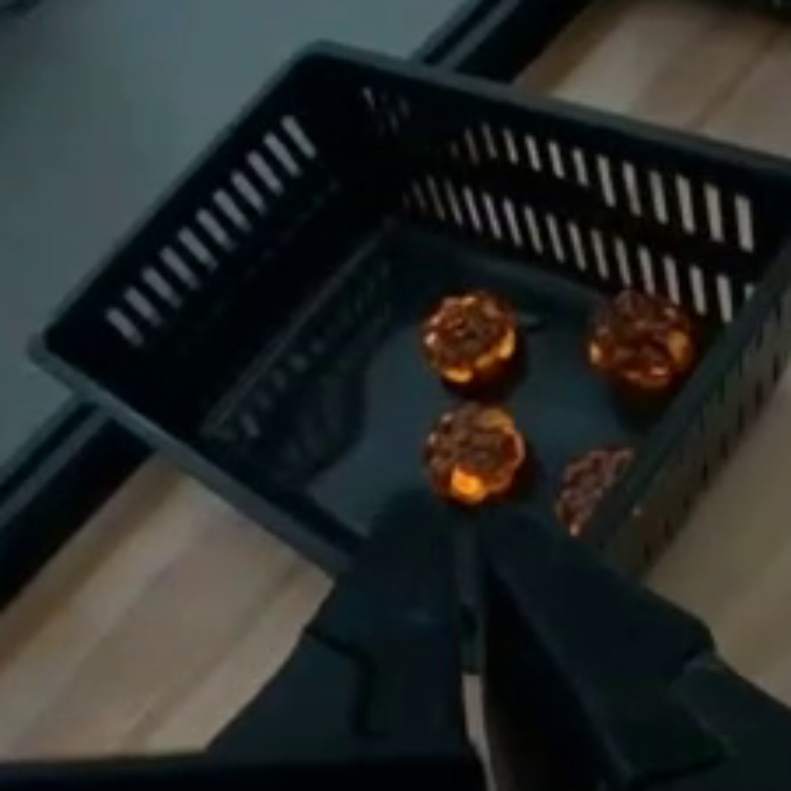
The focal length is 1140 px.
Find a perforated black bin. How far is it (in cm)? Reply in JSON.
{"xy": [407, 183], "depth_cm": 30.6}
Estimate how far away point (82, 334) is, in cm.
27.5
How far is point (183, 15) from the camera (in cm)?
212.3
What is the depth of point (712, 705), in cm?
6.8
